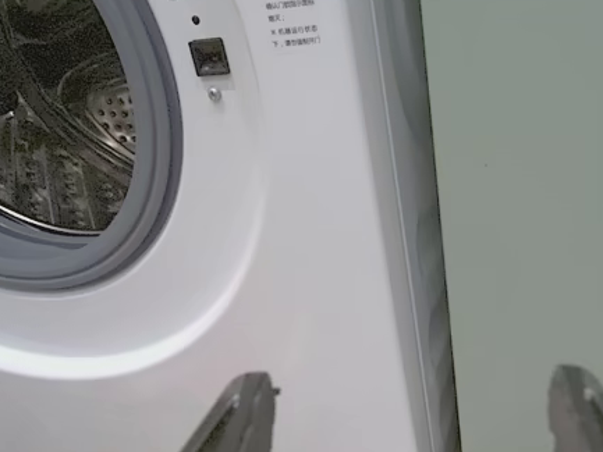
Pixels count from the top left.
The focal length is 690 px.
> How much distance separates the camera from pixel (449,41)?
The camera is 15.5 inches from pixel (449,41).
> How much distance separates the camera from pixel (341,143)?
The camera is 17.3 inches from pixel (341,143).
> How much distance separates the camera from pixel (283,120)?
The camera is 17.5 inches from pixel (283,120).
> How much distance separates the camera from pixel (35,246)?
The camera is 25.3 inches from pixel (35,246).
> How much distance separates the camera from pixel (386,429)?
The camera is 21.8 inches from pixel (386,429).
